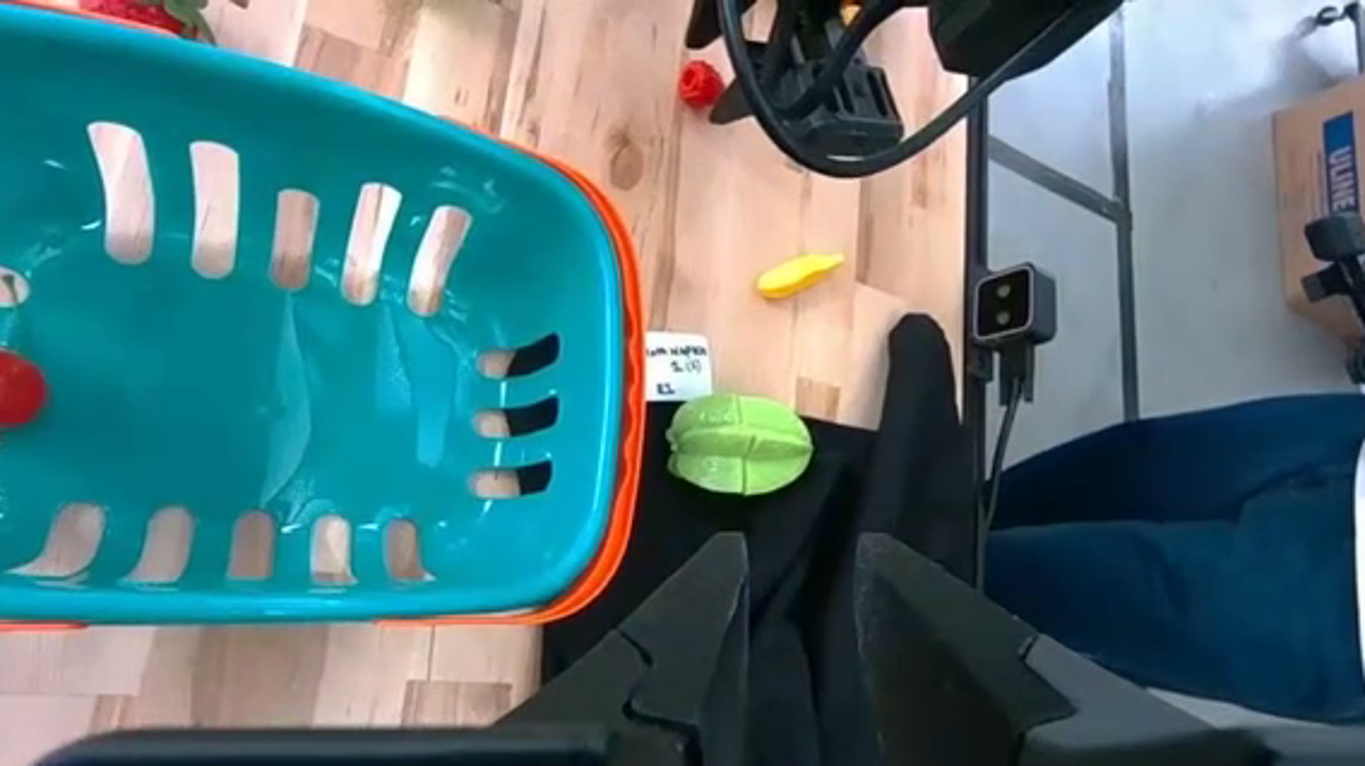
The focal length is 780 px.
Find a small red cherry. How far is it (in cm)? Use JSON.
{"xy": [8, 387], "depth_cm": 25.2}
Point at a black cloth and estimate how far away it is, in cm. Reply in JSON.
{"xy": [890, 481], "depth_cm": 42.9}
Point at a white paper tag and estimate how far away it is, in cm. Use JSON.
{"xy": [676, 349], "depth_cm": 40.6}
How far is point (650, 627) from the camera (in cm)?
7.5
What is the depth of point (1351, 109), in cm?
294.8
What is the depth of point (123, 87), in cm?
22.7
